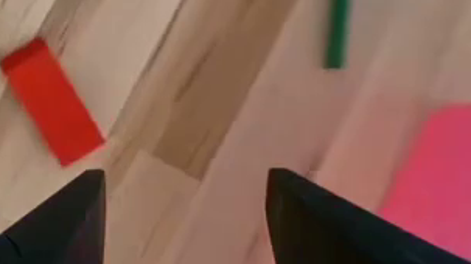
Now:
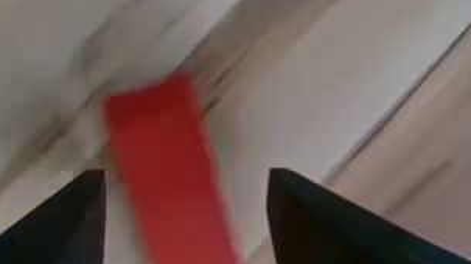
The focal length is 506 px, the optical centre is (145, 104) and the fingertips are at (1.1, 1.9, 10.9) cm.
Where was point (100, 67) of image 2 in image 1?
out of view
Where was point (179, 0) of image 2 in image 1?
out of view
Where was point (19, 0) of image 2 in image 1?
out of view
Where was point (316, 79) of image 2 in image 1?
[118, 22]
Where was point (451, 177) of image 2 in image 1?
[218, 53]
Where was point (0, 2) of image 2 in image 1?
out of view
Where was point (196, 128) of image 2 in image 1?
[53, 63]
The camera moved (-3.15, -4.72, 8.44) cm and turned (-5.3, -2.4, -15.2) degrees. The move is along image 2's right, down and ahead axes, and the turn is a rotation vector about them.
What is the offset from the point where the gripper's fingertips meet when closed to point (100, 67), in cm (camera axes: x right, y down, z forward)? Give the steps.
Same point in image 1: out of view, so can't triangulate
Depth by eye ≈ 11.4 cm
Right of the camera = (x − centre x) × depth / focal length = (100 − 145) × 11.4 / 506 = -1.0 cm
Down from the camera = (y − centre y) × depth / focal length = (67 − 104) × 11.4 / 506 = -0.8 cm
Offset = (right, down, depth) − fingertips = (-1.0, -0.8, 11.4) − (1.1, 1.9, 10.9) = (-2.1, -2.7, 0.5) cm
Is that point where the fingertips would close? no
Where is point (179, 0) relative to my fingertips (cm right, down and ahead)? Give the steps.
Same point in image 1: out of view, so can't triangulate
Depth by eye ≈ 11.4 cm
Right of the camera = (x − centre x) × depth / focal length = (179 − 145) × 11.4 / 506 = 0.8 cm
Down from the camera = (y − centre y) × depth / focal length = (0 − 104) × 11.4 / 506 = -2.3 cm
Offset = (right, down, depth) − fingertips = (0.8, -2.3, 11.4) − (1.1, 1.9, 10.9) = (-0.3, -4.2, 0.5) cm
Is that point where the fingertips would close? no
